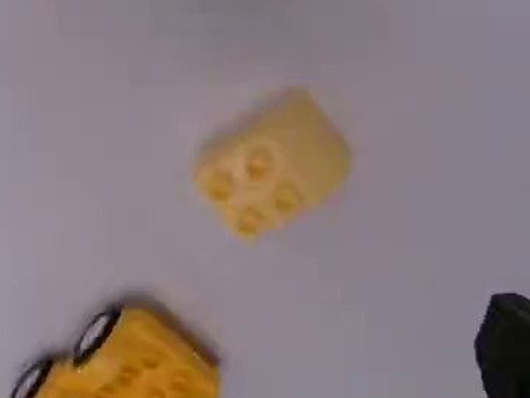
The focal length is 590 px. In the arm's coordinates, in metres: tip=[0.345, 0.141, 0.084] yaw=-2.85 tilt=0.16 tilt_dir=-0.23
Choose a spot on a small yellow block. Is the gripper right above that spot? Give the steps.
Small yellow block: at (270, 169)
Going straight down, the gripper lands at: (254, 91)
Offset right in the picture: about 0.006 m
Offset up in the picture: about -0.021 m
Picture right, in the arm's axes = (cos(yaw), sin(yaw)) = (cos(-2.85), sin(-2.85)) = (-0.958, -0.287)
Picture up, in the arm's axes = (-sin(yaw), cos(yaw)) = (0.287, -0.958)
Move = offset right * picture right + offset up * picture up = 0.006 * (-0.958, -0.287) + (-0.021) * (0.287, -0.958) = (-0.012, 0.018) m
Target = tip + move = (0.345, 0.141) + (-0.012, 0.018) = (0.333, 0.159) m
Length of the move = sqrt((-0.012)^2 + 0.018^2) = 0.022 m
Lined up (within 0.02 m)? 0.022 >= 0.02, so no
